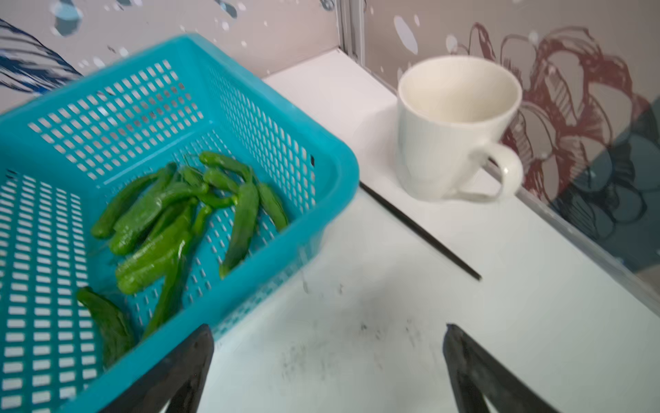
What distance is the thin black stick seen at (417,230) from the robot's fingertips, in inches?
6.1 inches

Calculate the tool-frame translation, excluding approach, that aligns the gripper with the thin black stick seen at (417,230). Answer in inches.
Right: 3.3 inches and down: 1.2 inches

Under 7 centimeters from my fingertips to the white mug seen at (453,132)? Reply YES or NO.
NO

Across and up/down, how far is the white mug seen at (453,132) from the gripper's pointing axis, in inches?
Right: 3.2 inches and up: 2.4 inches

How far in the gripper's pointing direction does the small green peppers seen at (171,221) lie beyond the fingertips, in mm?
147 millimeters

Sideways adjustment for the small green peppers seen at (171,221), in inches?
Left: 6.5 inches

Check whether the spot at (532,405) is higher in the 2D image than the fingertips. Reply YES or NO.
NO

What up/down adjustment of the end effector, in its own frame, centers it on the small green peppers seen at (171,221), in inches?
Down: 1.4 inches

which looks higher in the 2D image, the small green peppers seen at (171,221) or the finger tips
The small green peppers seen at (171,221)

